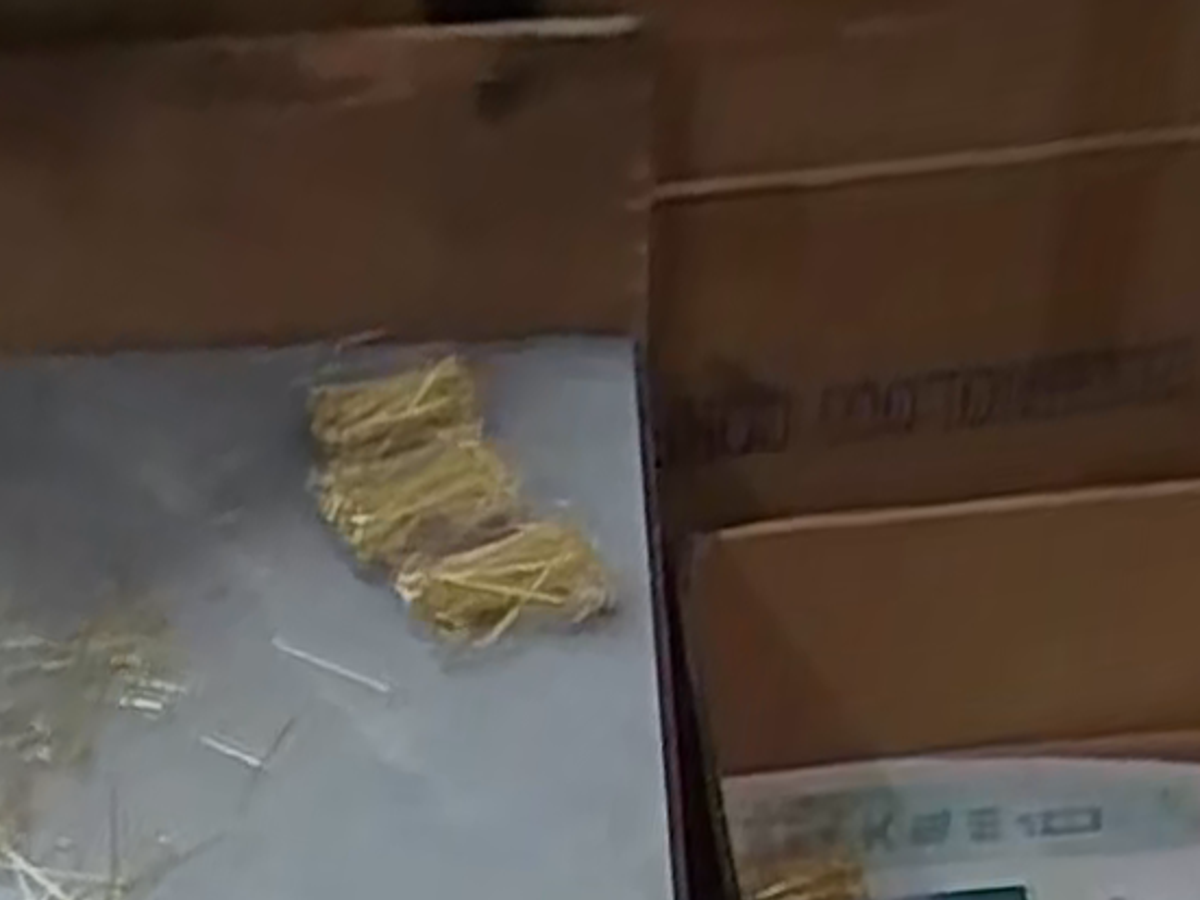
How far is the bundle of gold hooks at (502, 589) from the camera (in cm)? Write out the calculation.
Endpoints: (413, 616), (599, 555)
Physical span ≈ 7.1 cm
Span in pixels = sqrt((599 - 413)^2 + (616 - 555)^2) = 196 px
Focal length ≈ 1660 px
Distance = focal length * physical span / span in pixels = 1660 * 7.1 / 196 = 60.1 cm
